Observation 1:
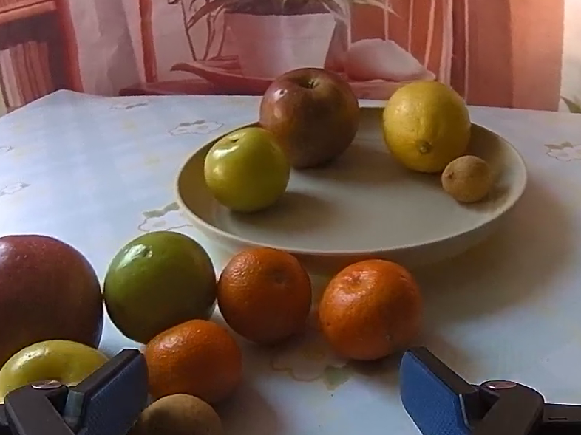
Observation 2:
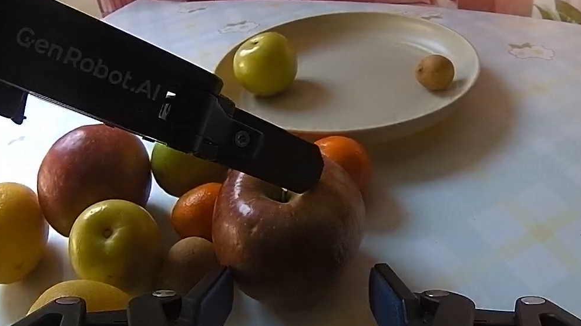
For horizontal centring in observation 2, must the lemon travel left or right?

right

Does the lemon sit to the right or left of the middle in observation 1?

right

